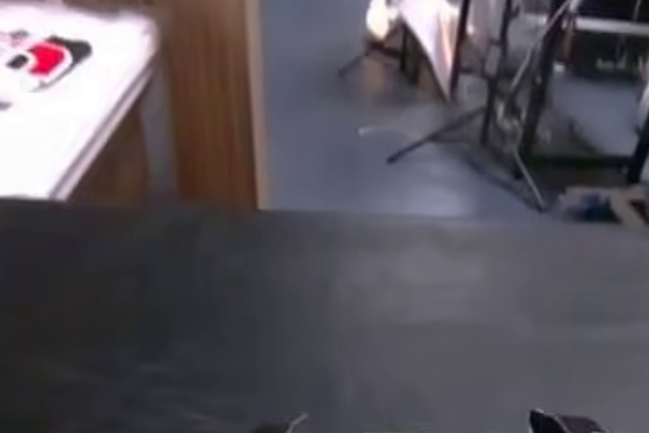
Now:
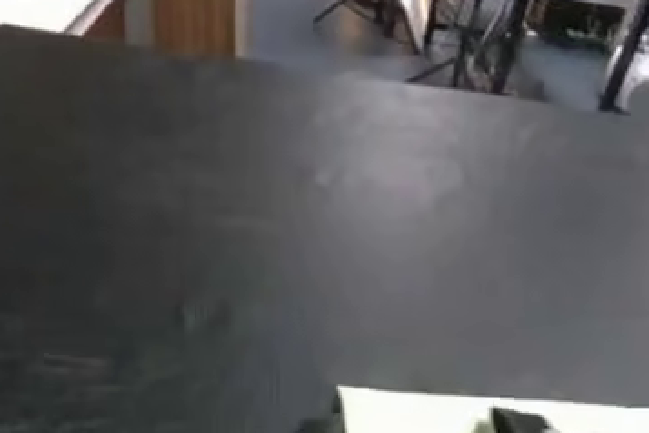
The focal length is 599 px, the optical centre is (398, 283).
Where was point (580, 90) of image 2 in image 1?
[615, 124]
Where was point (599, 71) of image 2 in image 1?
[633, 104]
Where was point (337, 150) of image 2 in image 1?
[365, 341]
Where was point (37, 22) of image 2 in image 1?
[26, 180]
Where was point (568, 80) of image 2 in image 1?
[601, 115]
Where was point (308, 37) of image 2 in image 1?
[333, 91]
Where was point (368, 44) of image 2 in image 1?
[393, 94]
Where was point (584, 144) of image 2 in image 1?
out of view
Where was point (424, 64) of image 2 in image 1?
[452, 113]
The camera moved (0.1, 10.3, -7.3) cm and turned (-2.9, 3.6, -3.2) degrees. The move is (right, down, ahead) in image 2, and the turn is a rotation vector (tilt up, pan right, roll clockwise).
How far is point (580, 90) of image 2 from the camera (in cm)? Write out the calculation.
Match in image 1: (615, 124)
Lens distortion: small
Corrected for the turn = (615, 124) rotated by (2.9, -3.6, 3.2) degrees = (585, 106)
Parallax in y = 106 - 90 = 16 px
Pixels from centre = 106 - 283 = -177 px
Depth = (focal length · move down - pixels from centre · move ahead) / parallax = (599 · 10.3 - (-177) · (-7.3)) / 16 = (6169.7 - 1292.1) / 16 = 4877.6 / 16 = 304.9 cm
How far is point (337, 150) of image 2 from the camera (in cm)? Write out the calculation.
Match in image 1: (365, 341)
Lens distortion: small
Corrected for the turn = (365, 341) rotated by (2.9, -3.6, 3.2) degrees = (325, 308)
Parallax in y = 308 - 150 = 158 px
Pixels from centre = 308 - 283 = 25 px
Depth = (focal length · move down - pixels from centre · move ahead) / parallax = (599 · 10.3 - 25 · (-7.3)) / 158 = (6169.7 - (-182.5)) / 158 = 6352.2 / 158 = 40.2 cm
